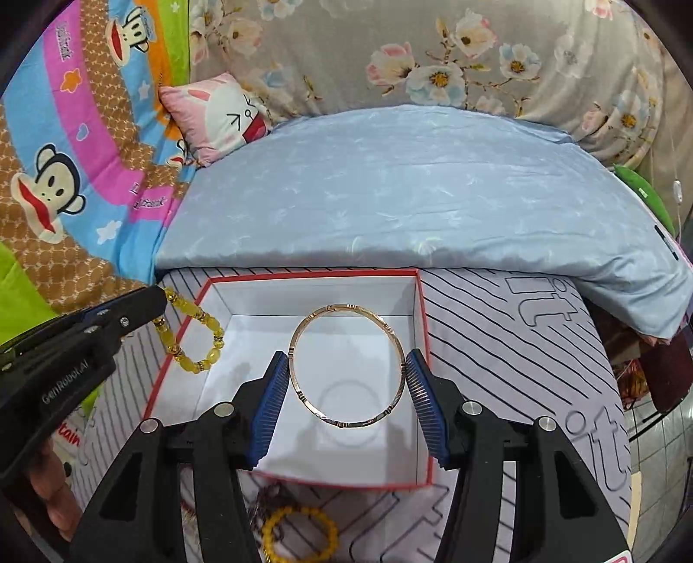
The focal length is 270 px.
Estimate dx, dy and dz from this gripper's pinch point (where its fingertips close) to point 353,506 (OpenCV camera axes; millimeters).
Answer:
(3, 134, 33)

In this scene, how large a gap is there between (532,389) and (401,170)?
1.413 feet

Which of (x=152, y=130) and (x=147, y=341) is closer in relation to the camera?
(x=147, y=341)

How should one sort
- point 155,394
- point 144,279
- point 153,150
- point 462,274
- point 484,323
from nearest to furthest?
point 155,394, point 484,323, point 462,274, point 144,279, point 153,150

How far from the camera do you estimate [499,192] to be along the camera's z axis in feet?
1.305

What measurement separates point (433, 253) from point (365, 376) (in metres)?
0.166

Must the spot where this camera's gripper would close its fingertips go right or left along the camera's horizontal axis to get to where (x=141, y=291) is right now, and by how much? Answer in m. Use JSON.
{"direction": "left", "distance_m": 0.116}

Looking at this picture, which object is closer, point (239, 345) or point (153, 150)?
point (239, 345)

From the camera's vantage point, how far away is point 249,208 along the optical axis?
43.9 cm

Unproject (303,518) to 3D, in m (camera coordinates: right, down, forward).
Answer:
(-0.036, 0.184, 0.158)

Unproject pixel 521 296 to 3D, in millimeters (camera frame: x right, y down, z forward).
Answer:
(211, 6, 279)

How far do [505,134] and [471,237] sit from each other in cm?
66.2

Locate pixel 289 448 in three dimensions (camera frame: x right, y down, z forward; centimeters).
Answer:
(-5.1, 13.7, 20.3)

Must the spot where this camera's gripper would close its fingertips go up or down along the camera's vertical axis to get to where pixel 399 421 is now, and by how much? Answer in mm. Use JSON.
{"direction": "down", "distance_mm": 76}

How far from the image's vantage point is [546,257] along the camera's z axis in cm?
28.3

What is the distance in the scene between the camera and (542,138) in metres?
0.662

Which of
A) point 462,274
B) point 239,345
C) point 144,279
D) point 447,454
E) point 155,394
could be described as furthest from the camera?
point 144,279

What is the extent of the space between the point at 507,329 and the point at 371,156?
0.465 meters

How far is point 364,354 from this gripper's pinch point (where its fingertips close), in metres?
0.136

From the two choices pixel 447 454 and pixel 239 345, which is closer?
pixel 447 454

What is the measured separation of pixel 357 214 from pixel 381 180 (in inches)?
4.82

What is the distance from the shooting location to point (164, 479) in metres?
0.047

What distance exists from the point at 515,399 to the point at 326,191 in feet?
1.348

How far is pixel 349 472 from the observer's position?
183 millimetres

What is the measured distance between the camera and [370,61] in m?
0.683

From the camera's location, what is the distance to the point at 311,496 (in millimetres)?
171

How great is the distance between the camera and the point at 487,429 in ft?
0.207
